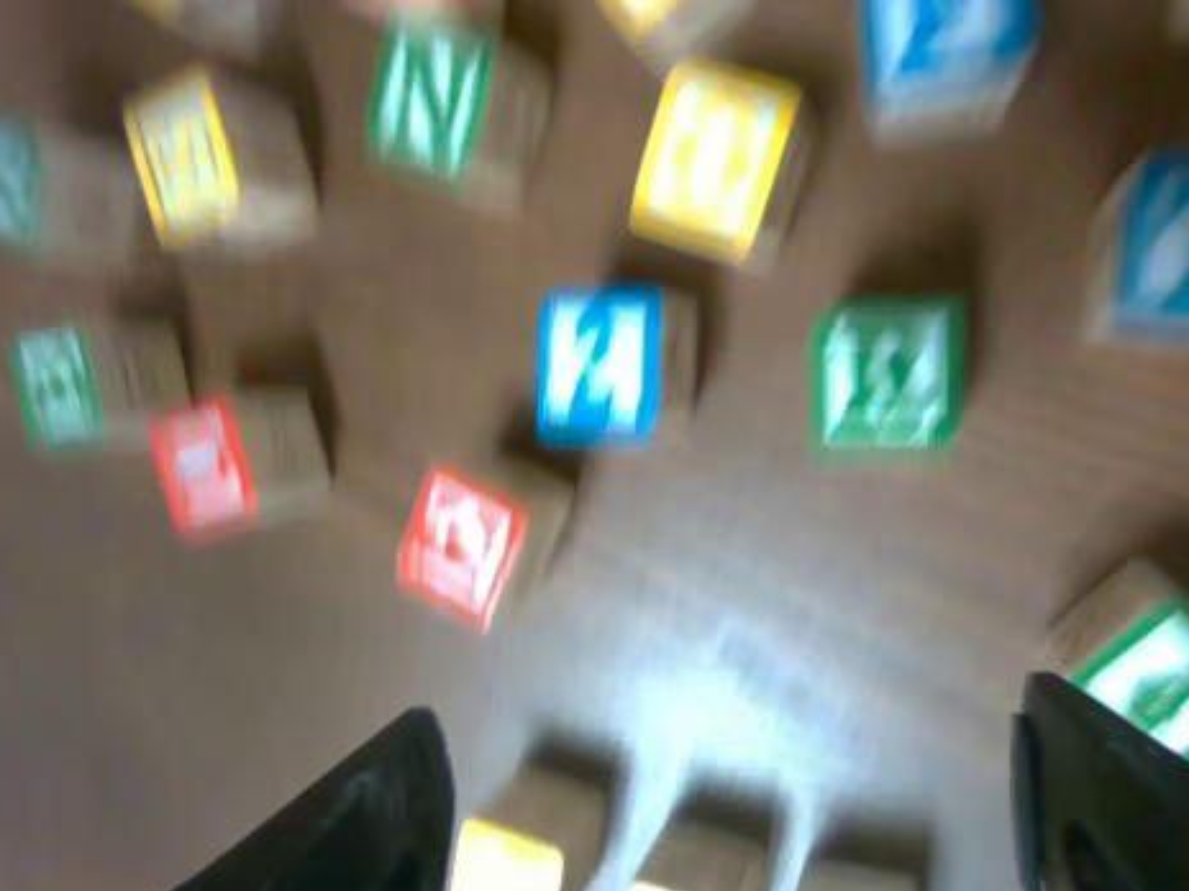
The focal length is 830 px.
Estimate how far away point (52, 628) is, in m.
0.289
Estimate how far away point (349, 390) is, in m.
0.245
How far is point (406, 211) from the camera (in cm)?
23.3
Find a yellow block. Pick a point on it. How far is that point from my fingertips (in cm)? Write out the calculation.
Where the fingertips would meet: at (707, 762), depth ~ 9.5 cm
Yellow block: at (726, 116), depth ~ 17.7 cm
Ahead = object depth - fingertip depth = 17.7 - 9.5 = 8.2 cm
Right of the fingertips ~ 0.4 cm
Down from the fingertips ~ -10.7 cm
Distance = sqrt(ahead**2 + right**2 + down**2) = sqrt(8.2**2 + 0.4**2 + (-10.7)**2) = 13.5 cm
